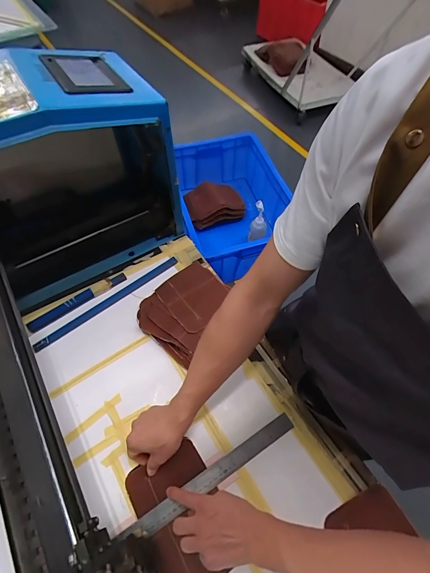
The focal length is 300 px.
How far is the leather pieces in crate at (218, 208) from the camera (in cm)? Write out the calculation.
Edges: (187, 210), (240, 196)
True size ≈ 21.3 cm
Size in the image = √((240 - 187)² + (210 - 196)²) = 55 px
Distance = focal length · true size / size in the image = 300 · 21.3 / 55 = 116.2 cm
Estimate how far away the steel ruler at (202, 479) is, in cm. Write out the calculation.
Edges: (120, 541), (287, 416)
True size ≈ 35.5 cm
Size in the image = √((287 - 120)² + (541 - 416)²) = 209 px
Distance = focal length · true size / size in the image = 300 · 35.5 / 209 = 51.0 cm
